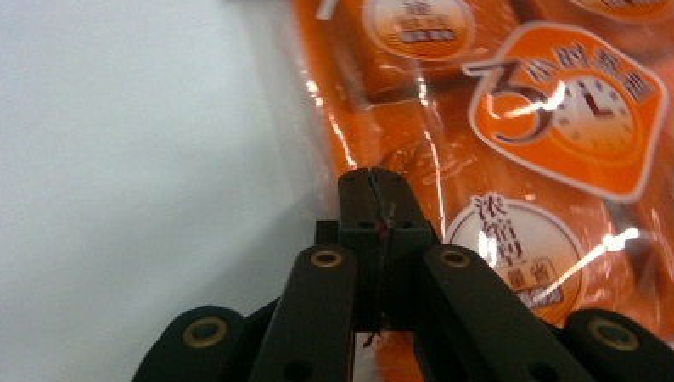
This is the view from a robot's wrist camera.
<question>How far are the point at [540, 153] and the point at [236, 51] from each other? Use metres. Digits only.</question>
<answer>0.109</answer>
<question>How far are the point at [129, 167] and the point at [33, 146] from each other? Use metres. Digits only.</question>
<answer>0.032</answer>
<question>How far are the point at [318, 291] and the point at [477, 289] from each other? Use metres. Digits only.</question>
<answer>0.027</answer>
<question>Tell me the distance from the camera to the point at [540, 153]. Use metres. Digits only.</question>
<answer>0.110</answer>
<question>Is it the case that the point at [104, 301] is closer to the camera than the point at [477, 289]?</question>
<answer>Nope</answer>
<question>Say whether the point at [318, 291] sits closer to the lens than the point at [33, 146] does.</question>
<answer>Yep</answer>
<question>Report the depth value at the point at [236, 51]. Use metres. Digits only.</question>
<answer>0.134</answer>
